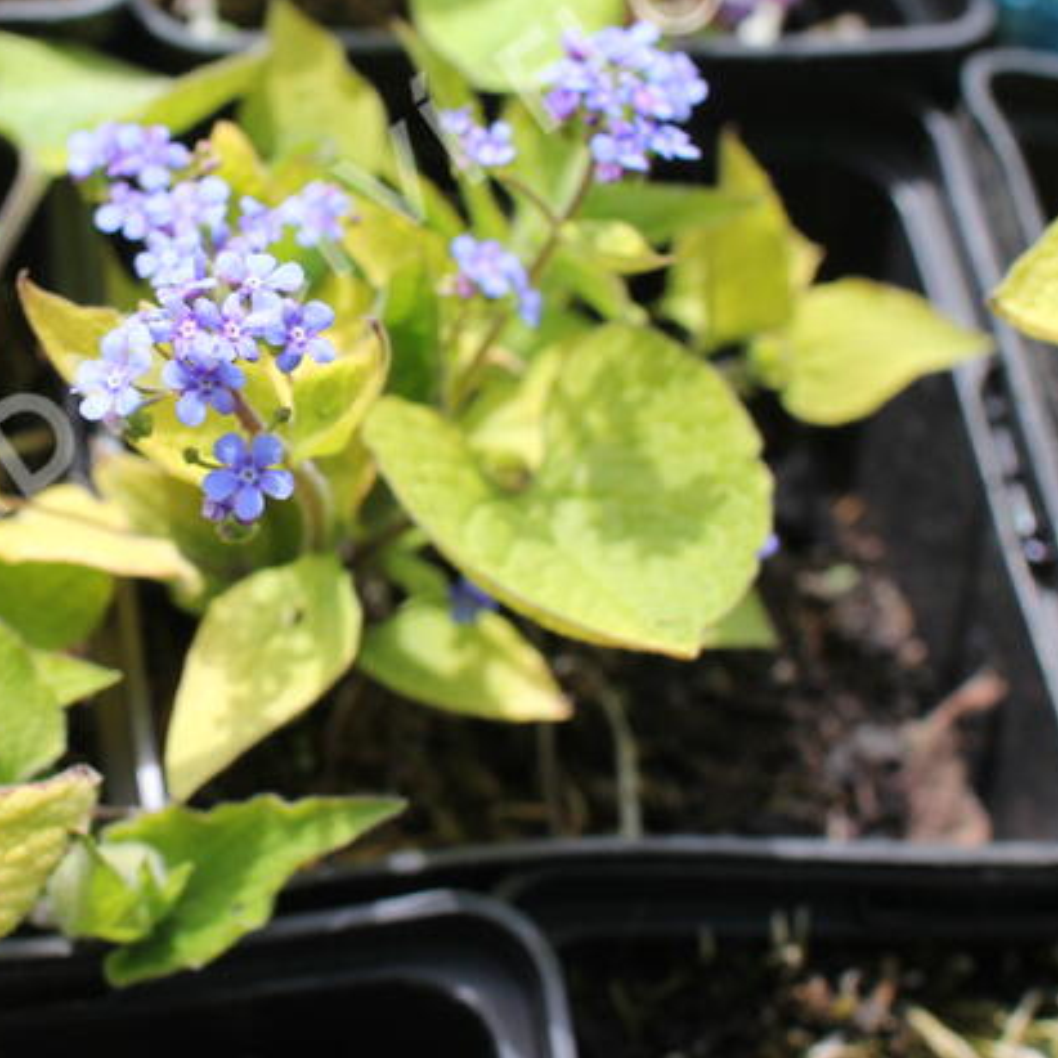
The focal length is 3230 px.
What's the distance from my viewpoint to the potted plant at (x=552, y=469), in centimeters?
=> 27.9 cm
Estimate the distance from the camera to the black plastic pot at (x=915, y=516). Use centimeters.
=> 34.4 cm
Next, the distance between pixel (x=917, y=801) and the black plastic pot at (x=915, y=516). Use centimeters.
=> 3.3 cm
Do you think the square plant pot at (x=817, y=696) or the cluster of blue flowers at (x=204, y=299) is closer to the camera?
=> the cluster of blue flowers
